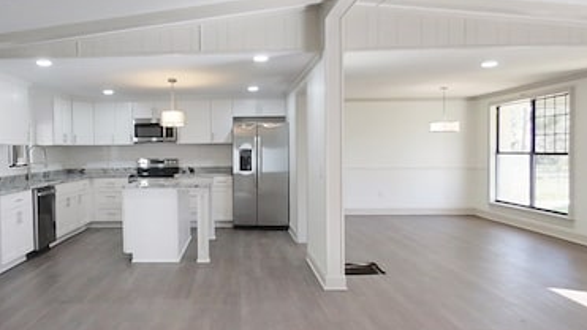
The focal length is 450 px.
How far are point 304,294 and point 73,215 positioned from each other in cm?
423

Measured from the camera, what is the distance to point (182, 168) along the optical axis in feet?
27.0

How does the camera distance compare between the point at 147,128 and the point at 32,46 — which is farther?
the point at 147,128

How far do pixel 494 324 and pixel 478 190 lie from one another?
6052 millimetres

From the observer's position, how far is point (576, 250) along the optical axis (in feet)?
21.8

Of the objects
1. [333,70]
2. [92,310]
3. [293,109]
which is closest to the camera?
[92,310]

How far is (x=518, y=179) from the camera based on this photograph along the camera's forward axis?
341 inches

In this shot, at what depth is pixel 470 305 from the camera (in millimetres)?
4230

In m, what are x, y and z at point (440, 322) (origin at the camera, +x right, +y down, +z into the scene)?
(1.11, 1.23, 3.78)

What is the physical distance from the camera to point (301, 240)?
6.52m

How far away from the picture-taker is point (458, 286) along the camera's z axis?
478 cm

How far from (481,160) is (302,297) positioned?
20.8 feet

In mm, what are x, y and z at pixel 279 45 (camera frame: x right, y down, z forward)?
(-170, -1204, 4554)

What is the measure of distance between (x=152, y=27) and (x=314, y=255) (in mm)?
2983

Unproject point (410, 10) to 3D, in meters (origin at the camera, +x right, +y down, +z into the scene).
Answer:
(1.10, -1.52, 4.69)

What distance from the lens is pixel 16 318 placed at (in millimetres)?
3393

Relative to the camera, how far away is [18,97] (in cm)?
550

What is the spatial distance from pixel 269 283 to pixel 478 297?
189 centimetres

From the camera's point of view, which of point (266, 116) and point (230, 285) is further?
point (266, 116)

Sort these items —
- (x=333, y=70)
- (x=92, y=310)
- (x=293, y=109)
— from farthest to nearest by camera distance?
(x=293, y=109)
(x=333, y=70)
(x=92, y=310)

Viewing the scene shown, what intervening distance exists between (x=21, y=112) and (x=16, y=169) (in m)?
0.95

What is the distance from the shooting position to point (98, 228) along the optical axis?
24.2 feet
